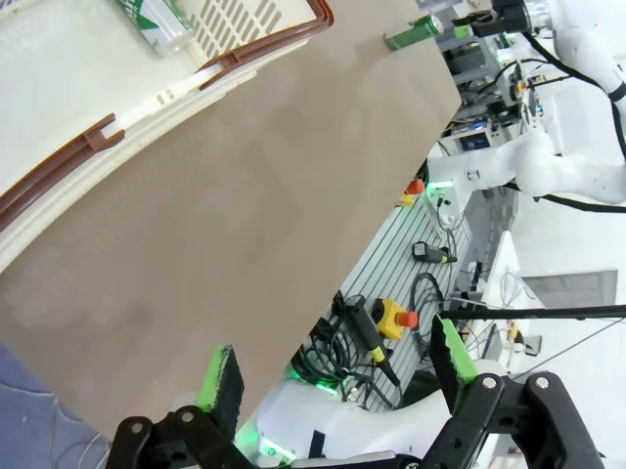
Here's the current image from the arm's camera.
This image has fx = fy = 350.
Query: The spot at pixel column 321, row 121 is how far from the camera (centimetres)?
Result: 56.0 cm
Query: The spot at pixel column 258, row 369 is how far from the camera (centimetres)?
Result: 45.0 cm
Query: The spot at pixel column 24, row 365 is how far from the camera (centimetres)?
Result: 25.3 cm
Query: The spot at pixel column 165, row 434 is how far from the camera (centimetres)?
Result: 8.9 cm
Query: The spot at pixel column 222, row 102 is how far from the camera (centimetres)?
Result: 43.3 cm
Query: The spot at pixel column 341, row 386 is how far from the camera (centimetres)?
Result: 64.8 cm
